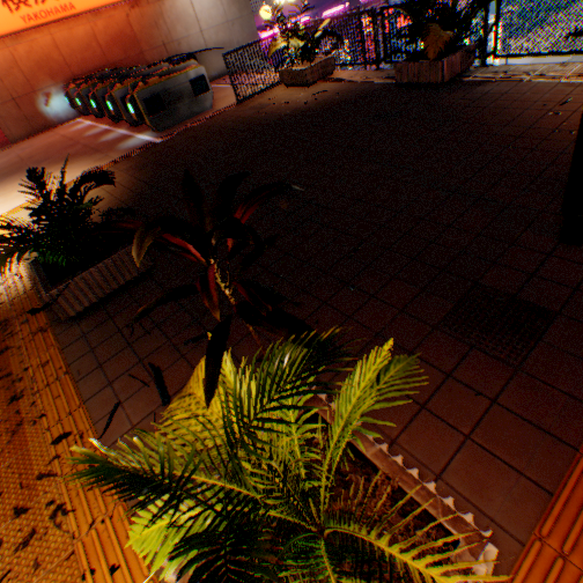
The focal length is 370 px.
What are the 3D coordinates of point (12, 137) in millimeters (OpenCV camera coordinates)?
(-10410, -5791, 13119)

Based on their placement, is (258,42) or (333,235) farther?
(258,42)

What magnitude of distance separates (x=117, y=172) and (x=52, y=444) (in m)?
6.22

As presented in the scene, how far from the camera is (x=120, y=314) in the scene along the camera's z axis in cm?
388

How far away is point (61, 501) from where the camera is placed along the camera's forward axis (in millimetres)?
2524

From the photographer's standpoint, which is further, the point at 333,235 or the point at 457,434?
the point at 333,235

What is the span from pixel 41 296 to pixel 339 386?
397 cm

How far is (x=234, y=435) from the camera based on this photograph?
120 centimetres

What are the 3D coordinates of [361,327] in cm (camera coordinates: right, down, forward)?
(55, 27, 298)

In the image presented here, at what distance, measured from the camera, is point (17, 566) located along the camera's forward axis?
230 centimetres

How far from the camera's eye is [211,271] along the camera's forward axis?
1112mm

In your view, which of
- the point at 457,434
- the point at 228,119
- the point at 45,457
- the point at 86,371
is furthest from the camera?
the point at 228,119

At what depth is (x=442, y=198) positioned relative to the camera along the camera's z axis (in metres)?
4.00

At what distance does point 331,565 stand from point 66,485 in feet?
6.95

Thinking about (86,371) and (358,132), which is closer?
(86,371)

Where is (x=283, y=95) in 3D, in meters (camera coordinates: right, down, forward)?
(-0.18, -4.97, 8.94)

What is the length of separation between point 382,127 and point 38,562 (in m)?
6.30

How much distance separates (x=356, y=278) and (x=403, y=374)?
6.67 feet

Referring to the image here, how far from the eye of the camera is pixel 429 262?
10.9 ft

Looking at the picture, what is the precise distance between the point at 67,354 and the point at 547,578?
151 inches

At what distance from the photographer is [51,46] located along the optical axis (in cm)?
1271

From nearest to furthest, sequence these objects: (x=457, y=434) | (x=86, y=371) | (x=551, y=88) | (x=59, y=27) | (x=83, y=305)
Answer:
1. (x=457, y=434)
2. (x=86, y=371)
3. (x=83, y=305)
4. (x=551, y=88)
5. (x=59, y=27)

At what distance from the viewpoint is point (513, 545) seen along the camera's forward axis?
1846mm
